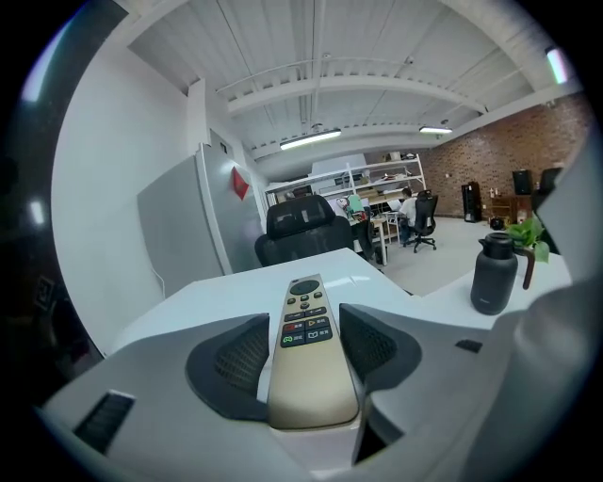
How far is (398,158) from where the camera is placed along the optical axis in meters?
2.80

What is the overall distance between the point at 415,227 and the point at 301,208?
2.56 meters

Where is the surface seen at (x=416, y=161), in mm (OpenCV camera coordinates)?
(2925, -1988, 2800)

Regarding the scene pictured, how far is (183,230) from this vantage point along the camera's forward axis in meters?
0.52

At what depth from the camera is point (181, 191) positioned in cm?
49.1

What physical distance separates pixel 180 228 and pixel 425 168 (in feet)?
20.55

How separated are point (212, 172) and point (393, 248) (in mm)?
3368

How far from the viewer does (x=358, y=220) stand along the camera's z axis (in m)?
1.53

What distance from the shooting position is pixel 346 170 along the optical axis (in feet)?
9.54

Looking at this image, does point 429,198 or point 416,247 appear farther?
point 416,247

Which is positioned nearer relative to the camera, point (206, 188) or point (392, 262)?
point (206, 188)

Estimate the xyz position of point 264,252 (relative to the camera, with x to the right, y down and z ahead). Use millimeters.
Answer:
(-201, 74, 721)

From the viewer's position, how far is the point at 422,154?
3.63 metres

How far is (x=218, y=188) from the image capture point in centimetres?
54.3

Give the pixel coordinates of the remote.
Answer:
(309,348)

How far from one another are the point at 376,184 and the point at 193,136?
3.55m

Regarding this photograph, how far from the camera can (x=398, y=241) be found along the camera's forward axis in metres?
3.08

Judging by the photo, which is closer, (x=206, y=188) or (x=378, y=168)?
(x=206, y=188)
